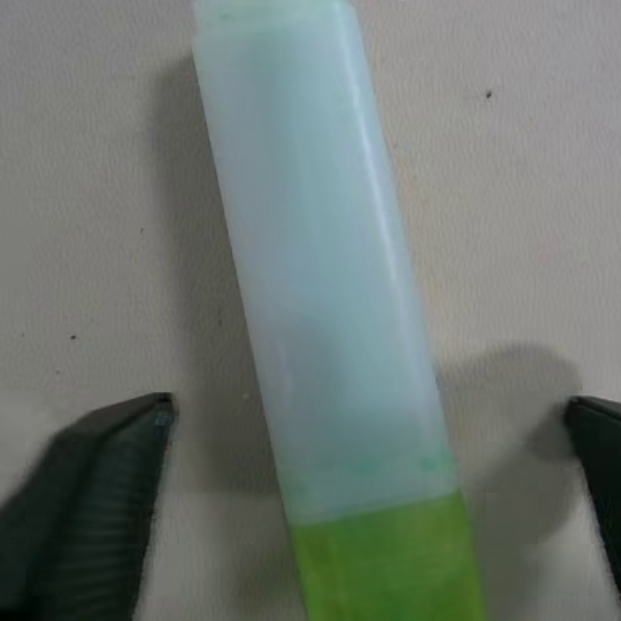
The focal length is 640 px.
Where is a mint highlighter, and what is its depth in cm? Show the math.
Location: (333, 365)
Edges: (258, 380), (427, 342)
Size in the image = sqrt((427 - 258)**2 + (380 - 342)**2) = 173 px
Actual size ~ 2.4 cm
Distance = focal length * actual size / size in the image = 640 * 2.4 / 173 = 8.9 cm
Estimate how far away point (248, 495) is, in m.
0.10
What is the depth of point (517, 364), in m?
0.10
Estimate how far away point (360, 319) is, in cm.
8.6
